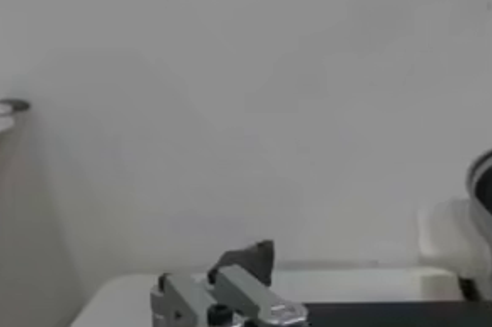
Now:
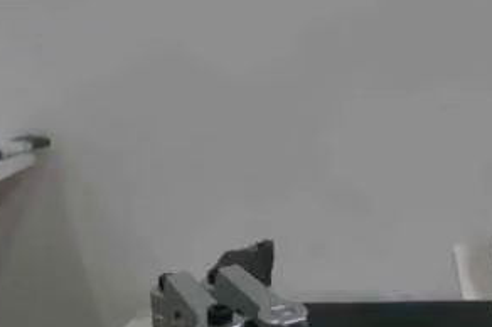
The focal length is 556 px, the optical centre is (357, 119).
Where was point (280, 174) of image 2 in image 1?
[255, 142]
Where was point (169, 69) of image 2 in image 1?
[148, 37]
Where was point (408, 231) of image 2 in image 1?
[377, 200]
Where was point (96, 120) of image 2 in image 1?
[75, 85]
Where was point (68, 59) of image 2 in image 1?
[47, 24]
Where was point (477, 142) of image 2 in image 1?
[445, 116]
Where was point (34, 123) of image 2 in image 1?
[13, 86]
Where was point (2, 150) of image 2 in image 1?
out of view
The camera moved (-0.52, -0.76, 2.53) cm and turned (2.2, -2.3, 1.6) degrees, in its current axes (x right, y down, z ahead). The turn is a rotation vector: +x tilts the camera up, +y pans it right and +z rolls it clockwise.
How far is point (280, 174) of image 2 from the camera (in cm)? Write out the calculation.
Match in image 1: (255, 142)
Lens distortion: small
Corrected for the turn = (255, 142) rotated by (-2.2, 2.3, -1.6) degrees = (279, 166)
Disparity in y = 166 - 174 = -8 px, too small to triangulate
Depth ~ 64.8 cm
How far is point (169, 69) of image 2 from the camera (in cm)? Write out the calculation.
Match in image 1: (148, 37)
Lens distortion: small
Corrected for the turn = (148, 37) rotated by (-2.2, 2.3, -1.6) degrees = (172, 65)
Disparity in y = 65 - 69 = -4 px, too small to triangulate
Depth ~ 62.1 cm
